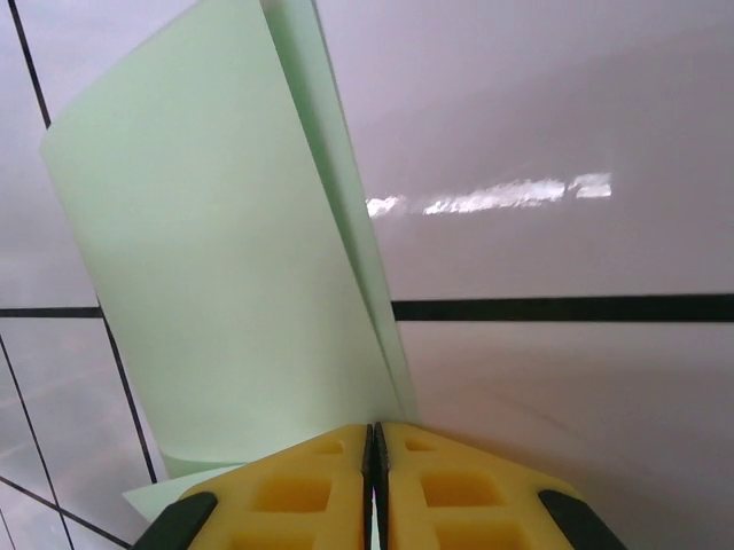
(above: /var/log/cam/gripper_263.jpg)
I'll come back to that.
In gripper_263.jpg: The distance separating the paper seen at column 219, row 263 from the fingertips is 0.055 m.
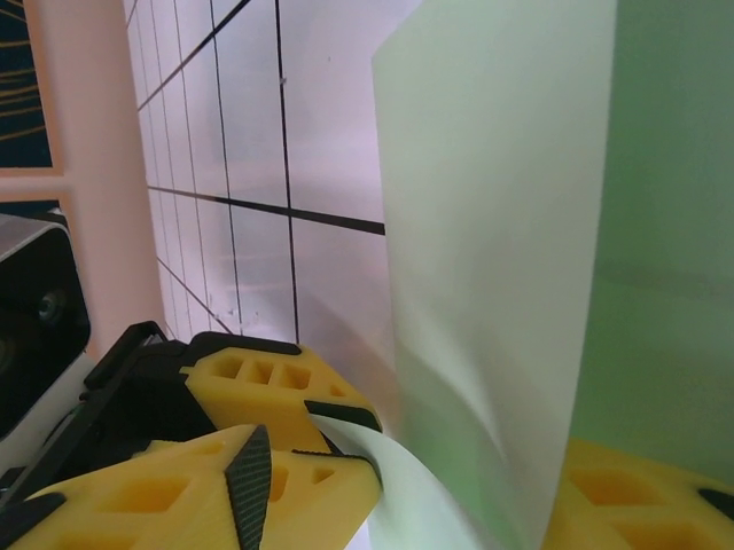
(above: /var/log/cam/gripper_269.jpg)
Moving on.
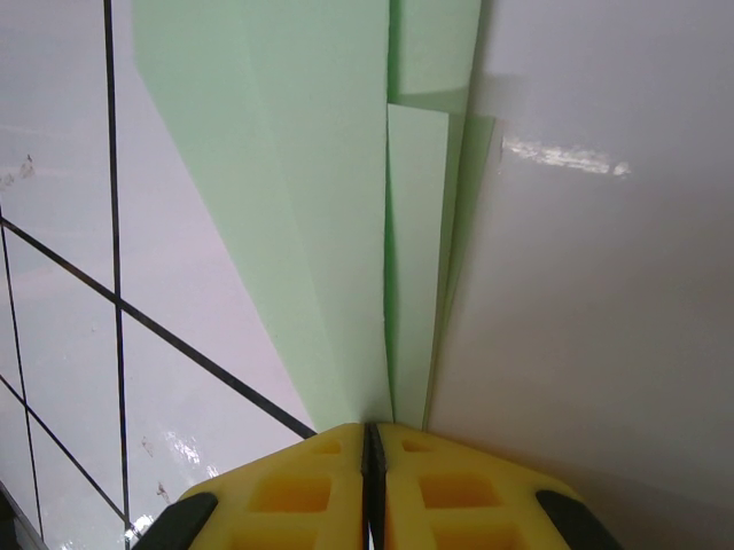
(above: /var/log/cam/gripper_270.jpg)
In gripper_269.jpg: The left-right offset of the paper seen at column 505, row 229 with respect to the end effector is 0.030 m right.
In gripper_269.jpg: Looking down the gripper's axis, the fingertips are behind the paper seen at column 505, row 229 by 0.031 m.
